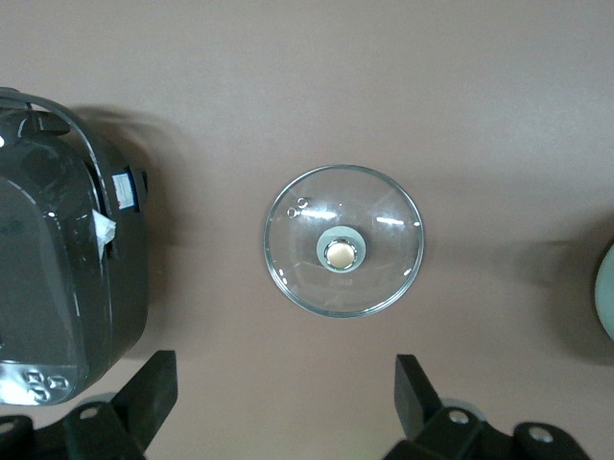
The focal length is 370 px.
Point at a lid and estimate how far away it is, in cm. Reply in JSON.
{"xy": [343, 232], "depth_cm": 53.0}
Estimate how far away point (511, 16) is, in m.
0.481
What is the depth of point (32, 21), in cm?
53.1
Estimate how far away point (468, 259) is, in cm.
56.0
